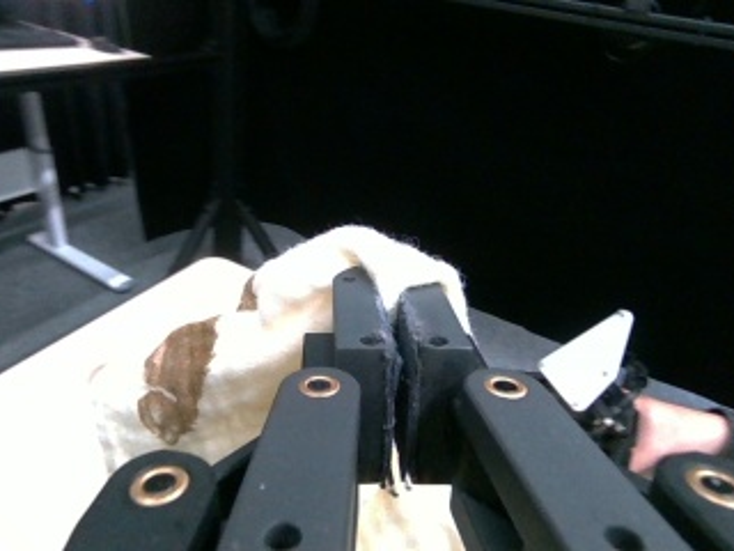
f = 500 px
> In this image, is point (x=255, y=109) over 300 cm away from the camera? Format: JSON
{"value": false}
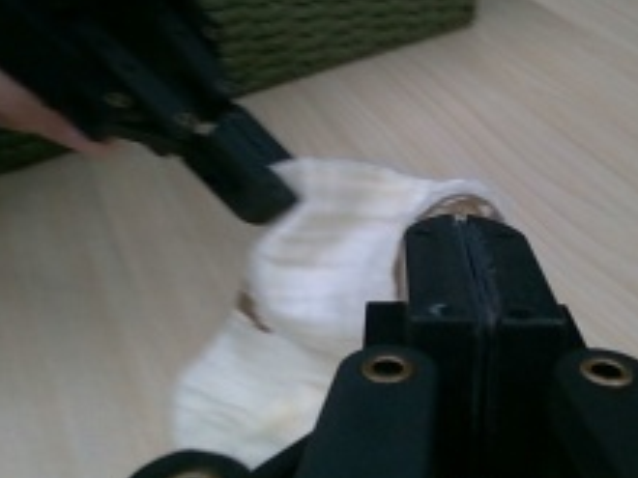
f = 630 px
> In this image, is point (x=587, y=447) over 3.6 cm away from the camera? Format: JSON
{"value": true}
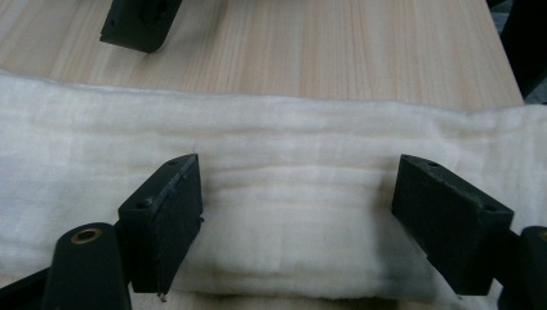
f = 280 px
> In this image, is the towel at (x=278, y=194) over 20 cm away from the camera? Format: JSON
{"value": false}
